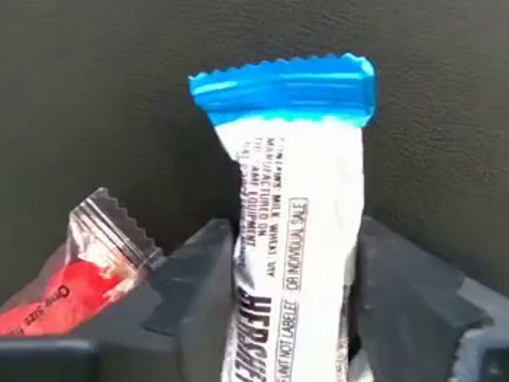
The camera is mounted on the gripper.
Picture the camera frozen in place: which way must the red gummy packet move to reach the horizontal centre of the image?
right
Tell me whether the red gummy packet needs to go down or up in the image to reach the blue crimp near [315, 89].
up
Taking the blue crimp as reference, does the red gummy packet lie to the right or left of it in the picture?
left
